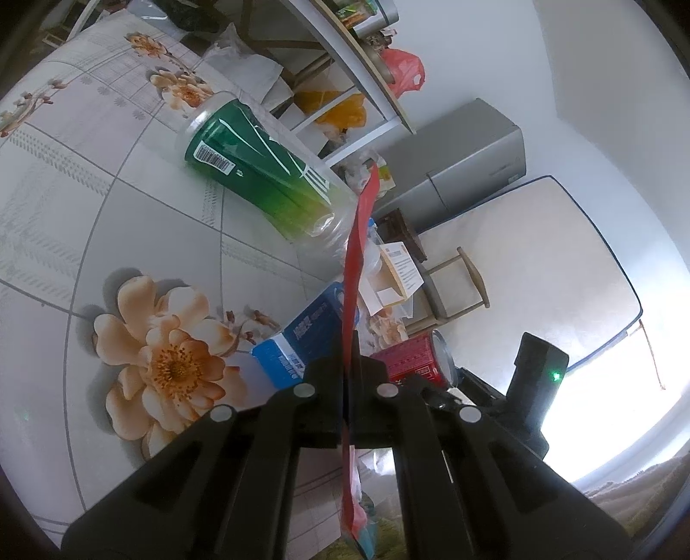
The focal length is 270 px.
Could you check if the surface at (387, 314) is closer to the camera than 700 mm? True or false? True.
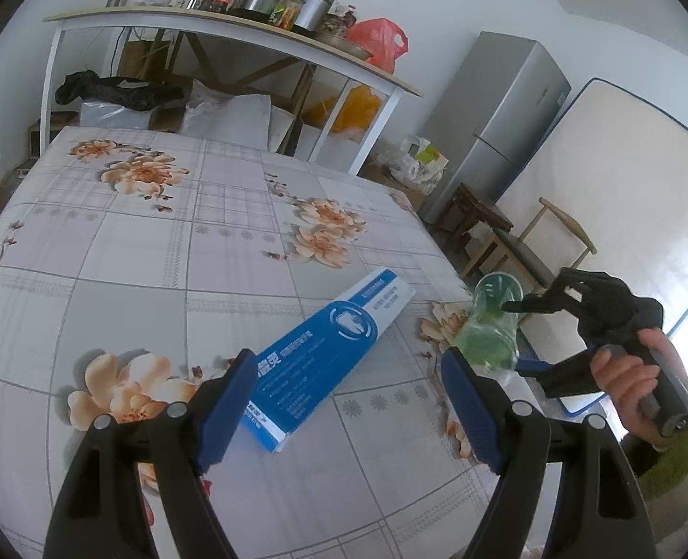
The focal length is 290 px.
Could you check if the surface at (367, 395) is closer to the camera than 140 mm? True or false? False.
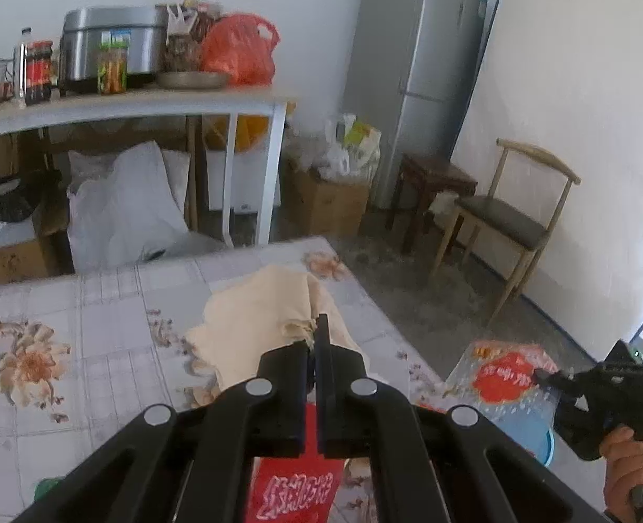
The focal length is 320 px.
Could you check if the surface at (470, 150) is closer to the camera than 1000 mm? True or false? False.
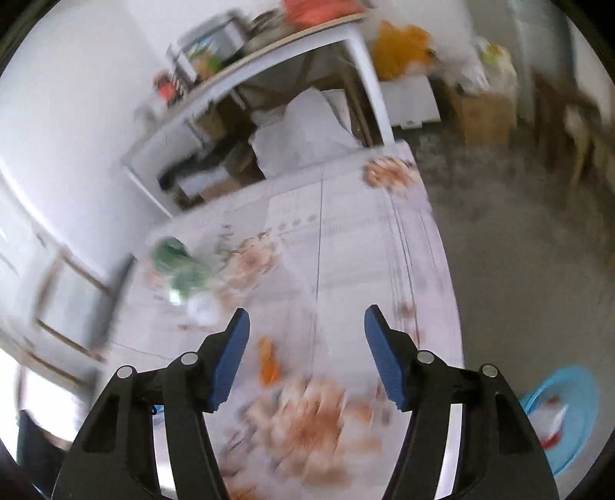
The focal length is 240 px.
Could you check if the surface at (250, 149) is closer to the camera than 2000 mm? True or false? True.
